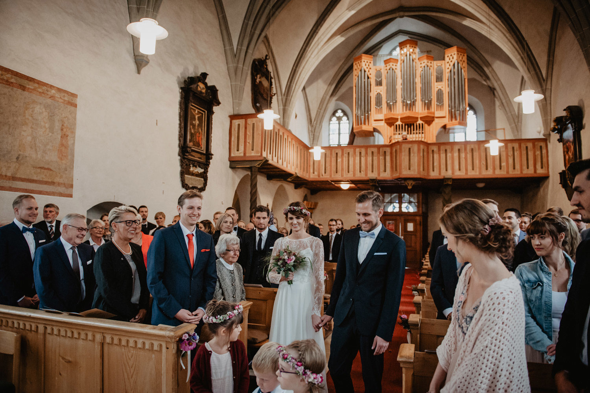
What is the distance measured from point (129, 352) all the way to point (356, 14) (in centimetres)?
1329

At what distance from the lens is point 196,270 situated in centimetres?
312

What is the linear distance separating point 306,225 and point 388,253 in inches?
49.1

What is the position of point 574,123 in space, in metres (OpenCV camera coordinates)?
(6.33, -1.64, 8.61)

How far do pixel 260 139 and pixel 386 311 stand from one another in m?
7.73

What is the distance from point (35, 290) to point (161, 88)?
490 cm

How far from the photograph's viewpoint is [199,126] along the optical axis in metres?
8.71

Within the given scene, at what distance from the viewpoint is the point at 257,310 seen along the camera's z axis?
171 inches

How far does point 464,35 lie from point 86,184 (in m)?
14.3

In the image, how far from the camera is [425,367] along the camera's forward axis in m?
2.14

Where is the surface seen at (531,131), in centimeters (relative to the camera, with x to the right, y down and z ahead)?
(812, -222, 1302)

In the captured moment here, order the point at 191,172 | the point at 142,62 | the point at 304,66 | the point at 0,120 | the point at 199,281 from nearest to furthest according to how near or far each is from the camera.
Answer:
the point at 199,281
the point at 0,120
the point at 142,62
the point at 191,172
the point at 304,66

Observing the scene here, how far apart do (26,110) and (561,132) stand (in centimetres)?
1133

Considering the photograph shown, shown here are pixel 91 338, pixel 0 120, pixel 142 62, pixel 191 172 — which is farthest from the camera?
pixel 191 172

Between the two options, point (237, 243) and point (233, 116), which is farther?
point (233, 116)

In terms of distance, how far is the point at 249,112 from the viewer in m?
11.3

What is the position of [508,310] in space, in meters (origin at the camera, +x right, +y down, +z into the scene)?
(0.81, 0.43, 1.44)

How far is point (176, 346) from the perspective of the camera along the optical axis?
7.52 ft

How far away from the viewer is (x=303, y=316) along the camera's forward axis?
344 centimetres

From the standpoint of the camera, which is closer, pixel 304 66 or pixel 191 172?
pixel 191 172

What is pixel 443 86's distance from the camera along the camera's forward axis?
13766 millimetres

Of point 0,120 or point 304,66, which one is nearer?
point 0,120

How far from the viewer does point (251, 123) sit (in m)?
10.1
